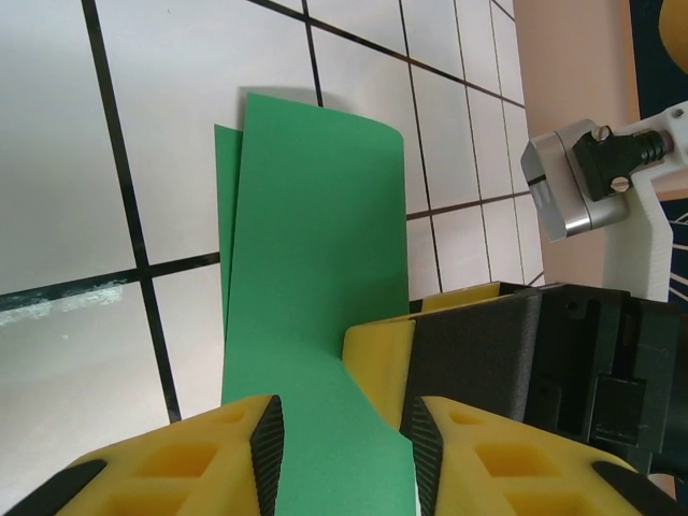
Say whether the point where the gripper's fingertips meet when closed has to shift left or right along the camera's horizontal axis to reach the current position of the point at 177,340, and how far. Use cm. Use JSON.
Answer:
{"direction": "left", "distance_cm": 5.4}

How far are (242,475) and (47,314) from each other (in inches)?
2.98

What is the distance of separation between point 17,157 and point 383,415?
125 millimetres

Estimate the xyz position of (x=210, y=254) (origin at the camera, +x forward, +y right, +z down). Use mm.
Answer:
(148, -46, -2)

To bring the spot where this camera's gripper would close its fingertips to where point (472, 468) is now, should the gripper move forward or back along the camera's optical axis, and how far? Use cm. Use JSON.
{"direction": "back", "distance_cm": 3.1}

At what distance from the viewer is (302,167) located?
176mm

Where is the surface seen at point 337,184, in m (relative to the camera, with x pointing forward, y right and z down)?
(0.186, -0.002, -0.033)

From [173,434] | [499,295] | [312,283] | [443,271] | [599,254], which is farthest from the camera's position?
[599,254]

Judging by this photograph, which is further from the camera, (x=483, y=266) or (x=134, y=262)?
(x=483, y=266)

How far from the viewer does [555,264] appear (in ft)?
1.814

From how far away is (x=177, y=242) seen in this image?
5.46 inches

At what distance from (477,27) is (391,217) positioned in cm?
29.5

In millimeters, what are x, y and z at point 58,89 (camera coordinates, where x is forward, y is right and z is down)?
(114, -77, -46)

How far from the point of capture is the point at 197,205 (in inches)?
5.72

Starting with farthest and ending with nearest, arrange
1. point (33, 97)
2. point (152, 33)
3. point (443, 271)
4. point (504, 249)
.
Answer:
point (504, 249), point (443, 271), point (152, 33), point (33, 97)

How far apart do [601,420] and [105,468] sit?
127 millimetres

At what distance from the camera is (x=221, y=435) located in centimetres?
7.2

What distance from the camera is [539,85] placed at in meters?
0.538

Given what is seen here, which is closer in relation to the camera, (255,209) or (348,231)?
(255,209)

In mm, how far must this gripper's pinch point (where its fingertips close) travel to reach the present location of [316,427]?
83

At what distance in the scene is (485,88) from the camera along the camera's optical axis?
39.6cm

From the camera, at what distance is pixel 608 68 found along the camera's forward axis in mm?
500

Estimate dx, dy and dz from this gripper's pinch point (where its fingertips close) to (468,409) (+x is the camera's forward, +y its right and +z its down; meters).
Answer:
(-0.012, 0.023, -0.005)

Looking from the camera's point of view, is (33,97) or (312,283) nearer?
(33,97)

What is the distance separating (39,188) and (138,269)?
0.033 m

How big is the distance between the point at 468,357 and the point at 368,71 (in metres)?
0.176

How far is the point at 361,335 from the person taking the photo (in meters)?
0.158
